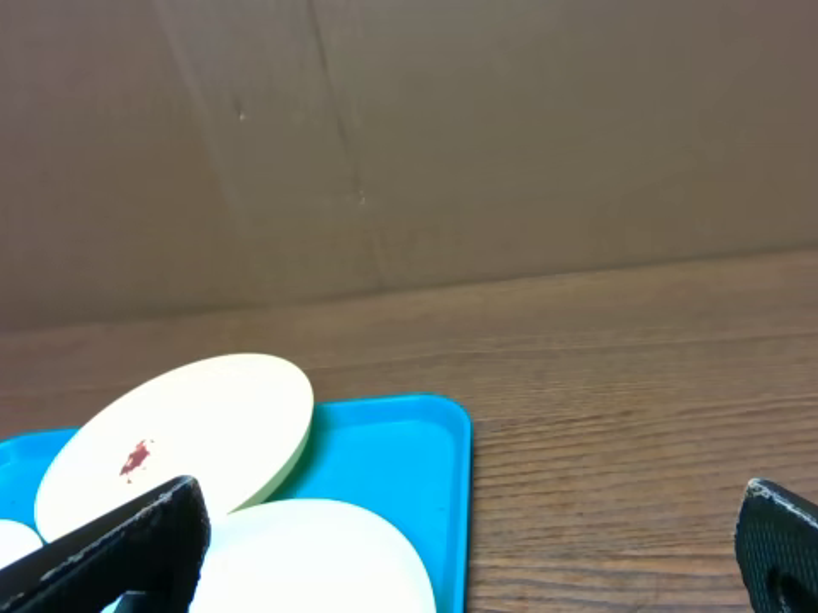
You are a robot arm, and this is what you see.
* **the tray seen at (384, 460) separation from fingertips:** 29.8cm
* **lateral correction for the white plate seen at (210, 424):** left
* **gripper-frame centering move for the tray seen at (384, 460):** 5.9cm to the left, then 18.3cm down
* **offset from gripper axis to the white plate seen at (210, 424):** 20.4cm to the left, then 19.4cm down
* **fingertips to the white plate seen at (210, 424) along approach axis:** 28.0cm
